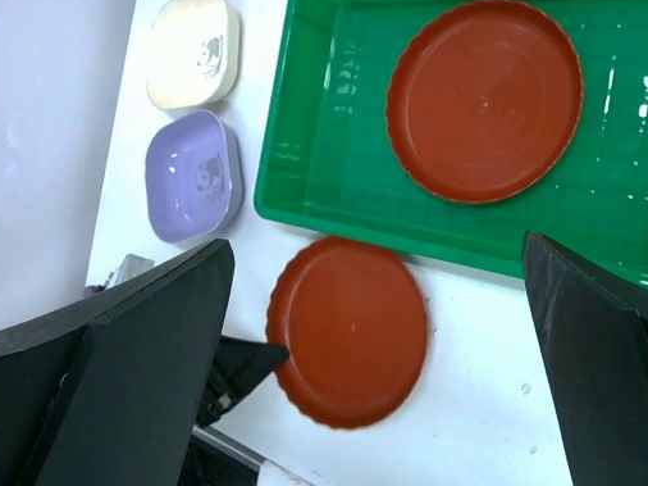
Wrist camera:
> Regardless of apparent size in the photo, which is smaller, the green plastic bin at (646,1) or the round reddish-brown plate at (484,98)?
round reddish-brown plate
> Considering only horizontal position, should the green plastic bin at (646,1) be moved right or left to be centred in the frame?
left
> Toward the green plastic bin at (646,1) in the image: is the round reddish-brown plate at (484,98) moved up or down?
up
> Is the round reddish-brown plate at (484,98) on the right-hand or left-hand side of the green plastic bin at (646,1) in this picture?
left
